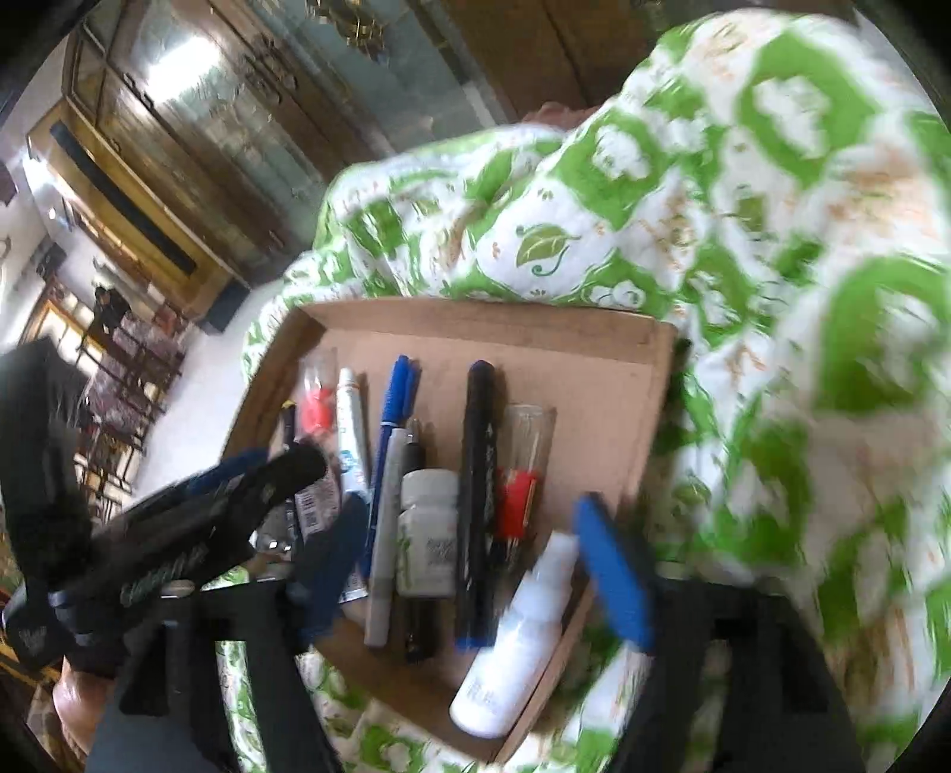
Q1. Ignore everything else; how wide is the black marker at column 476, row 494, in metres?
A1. The span of the black marker at column 476, row 494 from edge to edge is 0.016m.

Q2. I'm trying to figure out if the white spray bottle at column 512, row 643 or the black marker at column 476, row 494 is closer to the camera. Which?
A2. In the depth comparison of the white spray bottle at column 512, row 643 and the black marker at column 476, row 494, the closer one is the white spray bottle.

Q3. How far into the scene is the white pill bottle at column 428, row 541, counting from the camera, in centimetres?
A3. The camera sees the white pill bottle at column 428, row 541 at a depth of 14.9cm.

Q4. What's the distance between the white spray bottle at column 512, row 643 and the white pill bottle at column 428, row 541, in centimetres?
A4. The distance from the white spray bottle at column 512, row 643 to the white pill bottle at column 428, row 541 is 5.6cm.

